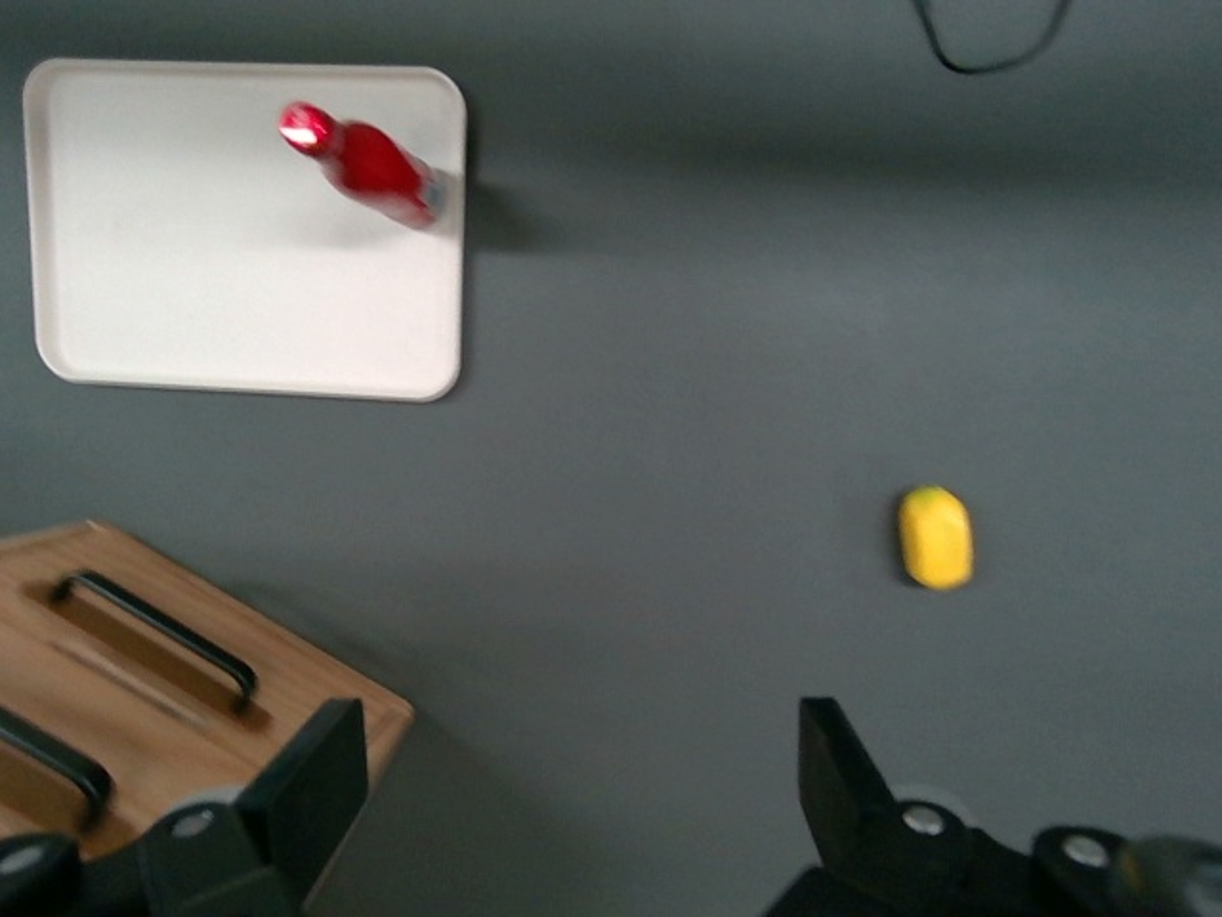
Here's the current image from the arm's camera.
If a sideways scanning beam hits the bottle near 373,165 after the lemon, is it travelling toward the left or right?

Left.

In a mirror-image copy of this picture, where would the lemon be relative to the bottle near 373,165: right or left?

Left.

